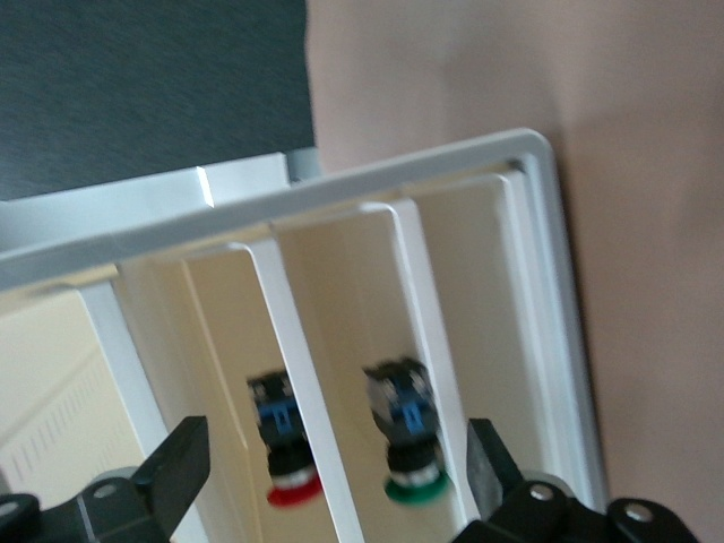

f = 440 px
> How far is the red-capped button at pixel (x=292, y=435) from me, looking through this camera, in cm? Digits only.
24
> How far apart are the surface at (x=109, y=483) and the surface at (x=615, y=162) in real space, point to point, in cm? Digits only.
23
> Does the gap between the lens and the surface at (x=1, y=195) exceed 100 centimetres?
yep
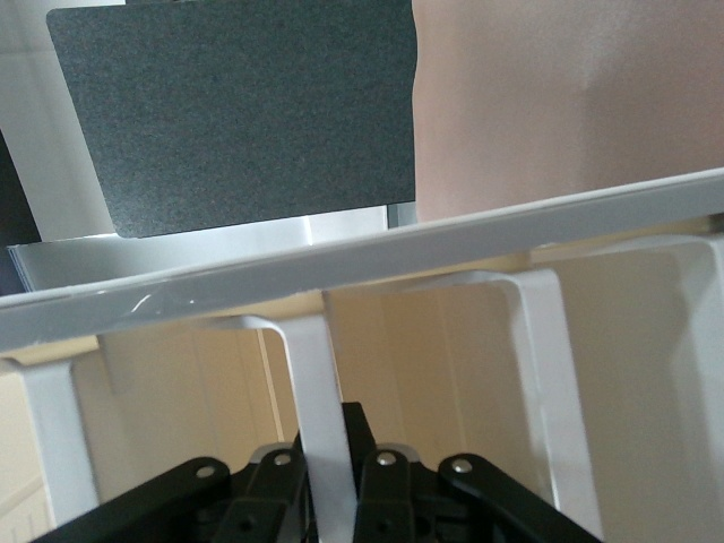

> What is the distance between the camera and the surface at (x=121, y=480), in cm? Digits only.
12
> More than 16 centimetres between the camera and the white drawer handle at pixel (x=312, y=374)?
nope
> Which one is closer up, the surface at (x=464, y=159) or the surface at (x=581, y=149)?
surface at (x=581, y=149)
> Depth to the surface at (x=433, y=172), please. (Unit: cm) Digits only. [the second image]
51
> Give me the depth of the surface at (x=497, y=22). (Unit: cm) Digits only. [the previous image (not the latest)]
25
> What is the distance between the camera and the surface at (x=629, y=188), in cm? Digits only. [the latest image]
12
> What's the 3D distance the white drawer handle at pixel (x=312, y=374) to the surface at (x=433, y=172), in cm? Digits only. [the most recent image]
42
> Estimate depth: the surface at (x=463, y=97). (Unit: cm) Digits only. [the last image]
39
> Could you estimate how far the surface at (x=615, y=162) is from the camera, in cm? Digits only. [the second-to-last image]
20
